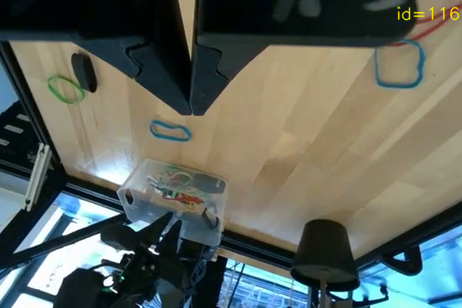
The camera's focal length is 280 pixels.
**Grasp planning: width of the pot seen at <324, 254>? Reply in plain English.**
A gripper closing on the pot seen at <324, 254> needs an opening of about 3.9 in.

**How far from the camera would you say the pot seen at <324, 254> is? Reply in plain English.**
The distance from the camera to the pot seen at <324, 254> is 18.9 in.

